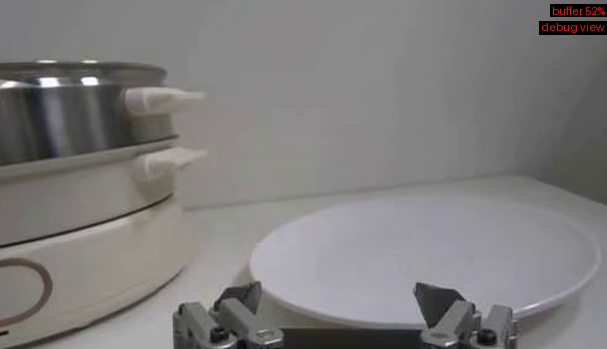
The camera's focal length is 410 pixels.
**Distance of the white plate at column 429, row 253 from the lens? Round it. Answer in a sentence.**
The z-distance from the camera to the white plate at column 429, row 253 is 42 centimeters.

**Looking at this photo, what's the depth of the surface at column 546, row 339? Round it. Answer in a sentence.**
From the lens, the surface at column 546, row 339 is about 26 centimeters away.

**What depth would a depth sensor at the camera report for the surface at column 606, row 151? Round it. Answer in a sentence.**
The surface at column 606, row 151 sits 72 centimeters from the camera.

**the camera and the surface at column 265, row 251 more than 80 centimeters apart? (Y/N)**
N

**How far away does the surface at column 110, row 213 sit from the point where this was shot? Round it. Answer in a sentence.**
The surface at column 110, row 213 is at a depth of 35 centimeters.

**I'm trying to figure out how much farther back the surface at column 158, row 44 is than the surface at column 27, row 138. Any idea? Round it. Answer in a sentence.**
From the viewpoint, the surface at column 158, row 44 is farther than the surface at column 27, row 138 by approximately 39 centimeters.

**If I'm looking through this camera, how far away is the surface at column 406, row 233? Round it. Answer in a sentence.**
Measured from the camera, the surface at column 406, row 233 is 48 centimeters away.

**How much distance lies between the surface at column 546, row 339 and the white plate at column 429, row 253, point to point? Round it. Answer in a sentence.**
Measured in 3D, the distance from the surface at column 546, row 339 to the white plate at column 429, row 253 is 16 centimeters.

